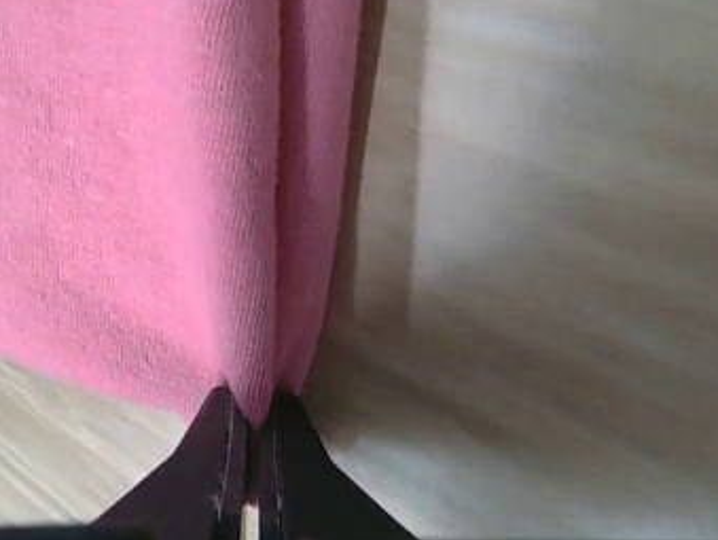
front-most of the spot at pixel x=51, y=128, the spot at pixel x=113, y=13	The spot at pixel x=113, y=13
the spot at pixel x=11, y=456 depth from viewpoint	9.6 inches
the spot at pixel x=503, y=301-to-spot at pixel x=145, y=276 depth gap	1.1 inches
far object the spot at pixel x=198, y=312 vs the spot at pixel x=30, y=301	The spot at pixel x=30, y=301
dist the spot at pixel x=503, y=301 to the spot at pixel x=198, y=312	2.0 inches
